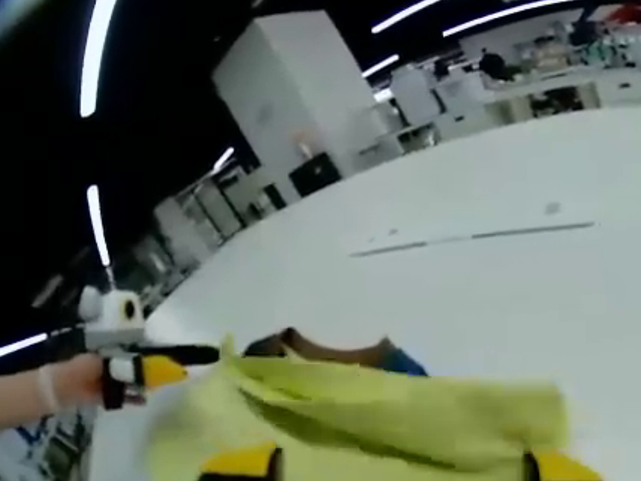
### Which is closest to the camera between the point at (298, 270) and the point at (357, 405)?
The point at (357, 405), by the look of it.

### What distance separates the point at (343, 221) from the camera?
60.9 cm, roughly.

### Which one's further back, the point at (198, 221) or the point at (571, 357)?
The point at (198, 221), by depth.

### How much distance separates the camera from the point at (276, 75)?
Depth: 257.4 cm.

